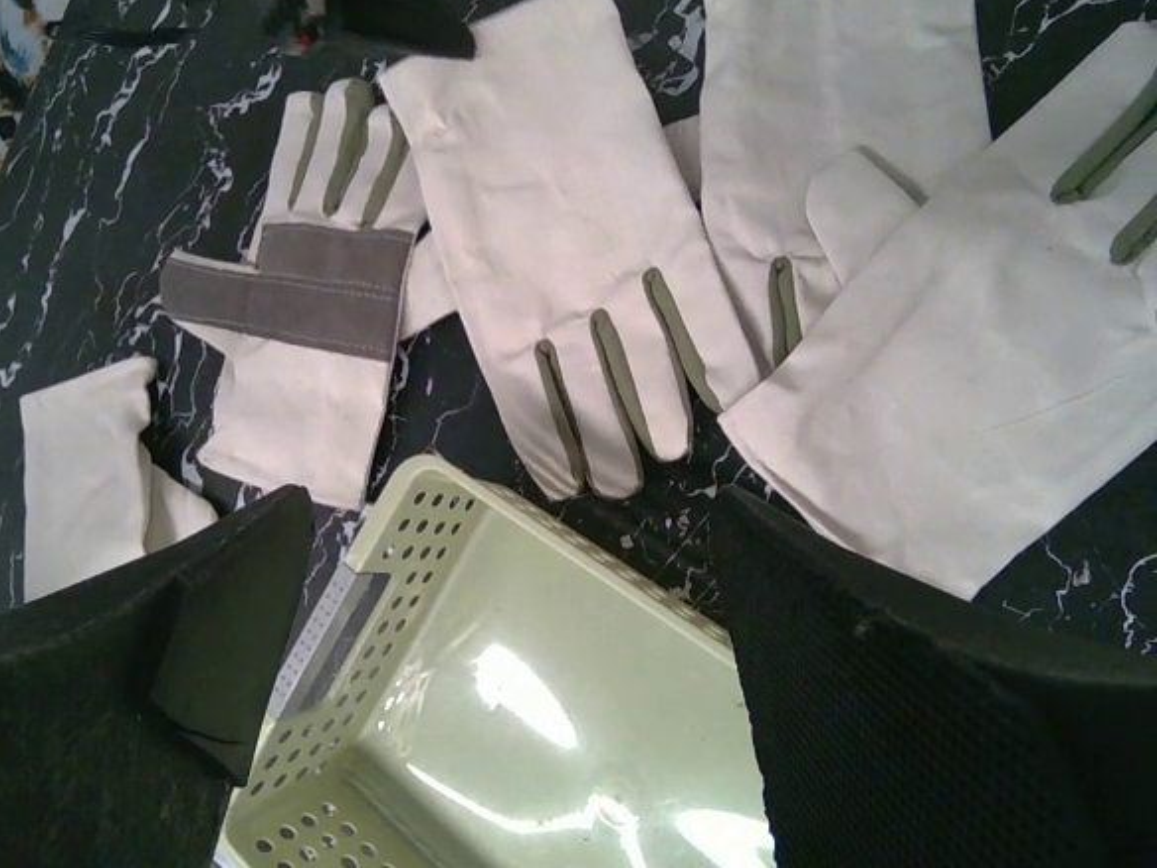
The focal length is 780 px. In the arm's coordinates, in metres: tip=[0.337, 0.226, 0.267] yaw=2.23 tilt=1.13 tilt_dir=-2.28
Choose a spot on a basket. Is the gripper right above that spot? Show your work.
Basket: at (525, 708)
Where the gripper would land: (717, 548)
Error right in the picture ~ -0.100 m
Error up in the picture ~ -0.079 m
Picture right, in the arm's axes = (cos(yaw), sin(yaw)) = (cos(2.23), sin(2.23)) = (-0.612, 0.790)
Picture up, in the arm's axes = (-sin(yaw), cos(yaw)) = (-0.790, -0.612)
Move = error right * picture right + error up * picture up = -0.100 * (-0.612, 0.790) + (-0.079) * (-0.790, -0.612) = (0.124, -0.031) m
Goal = tip + move = (0.337, 0.226) + (0.124, -0.031) = (0.461, 0.195) m
Distance to move = sqrt(0.124**2 + (-0.031)**2) = 0.128 m
Lined up (within 0.02 m)? 0.128 >= 0.02, so no
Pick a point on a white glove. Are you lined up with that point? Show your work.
White glove: at (842, 26)
Where the gripper would land: (717, 548)
Error right in the picture ~ 0.076 m
Error up in the picture ~ 0.253 m
Picture right, in the arm's axes = (cos(yaw), sin(yaw)) = (cos(2.23), sin(2.23)) = (-0.612, 0.790)
Picture up, in the arm's axes = (-sin(yaw), cos(yaw)) = (-0.790, -0.612)
Move = error right * picture right + error up * picture up = 0.076 * (-0.612, 0.790) + 0.253 * (-0.790, -0.612) = (-0.246, -0.095) m
Goal = tip + move = (0.337, 0.226) + (-0.246, -0.095) = (0.091, 0.131) m
Distance to move = sqrt((-0.246)**2 + (-0.095)**2) = 0.264 m
Lined up (within 0.02 m)? 0.264 >= 0.02, so no
